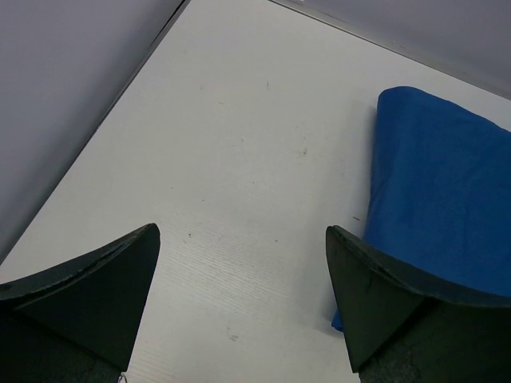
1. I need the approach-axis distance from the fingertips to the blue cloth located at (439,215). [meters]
Approximately 0.147m
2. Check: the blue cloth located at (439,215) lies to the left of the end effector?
Nope
